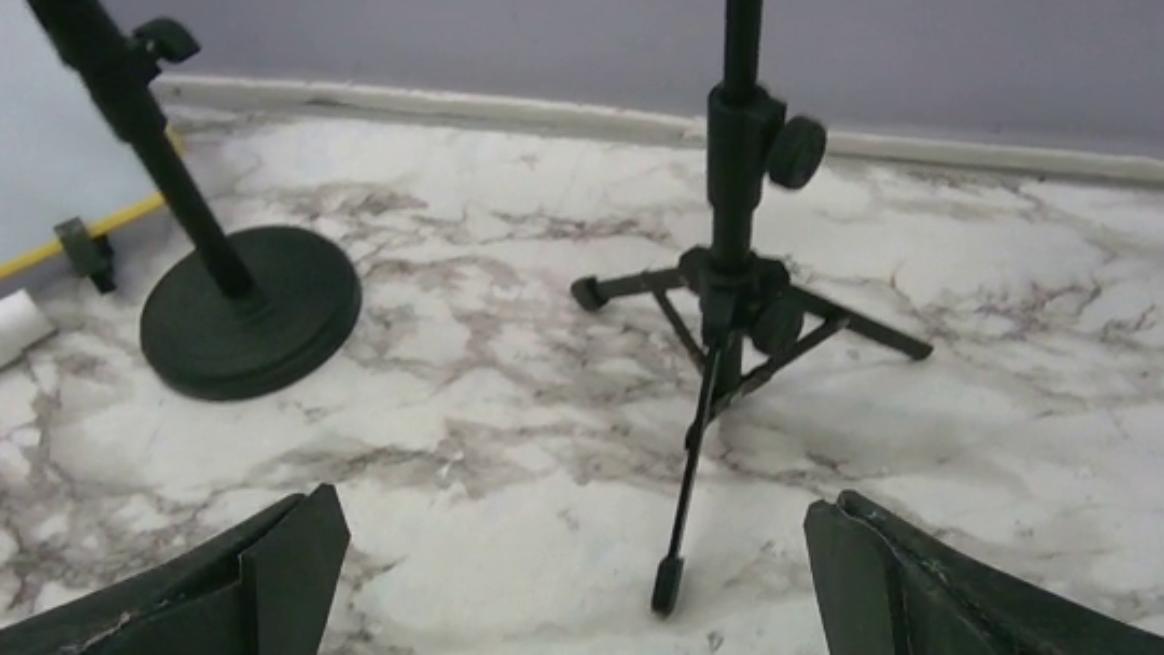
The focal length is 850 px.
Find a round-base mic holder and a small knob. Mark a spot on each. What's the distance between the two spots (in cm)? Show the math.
Round-base mic holder: pixel (218, 345), depth ~ 40.9 cm
Small knob: pixel (802, 141), depth ~ 24.2 cm
Gap across the image ~ 25.0 cm
Depth gap = 40.9 - 24.2 = 16.7 cm
Total distance = sqrt(gap across the image**2 + depth gap**2) = sqrt(25.0**2 + 16.7**2) = 30.1 cm
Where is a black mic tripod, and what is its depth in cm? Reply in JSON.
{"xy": [749, 300], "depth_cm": 30.7}
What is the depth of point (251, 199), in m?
0.503
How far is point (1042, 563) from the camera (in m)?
0.322
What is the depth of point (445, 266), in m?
0.452
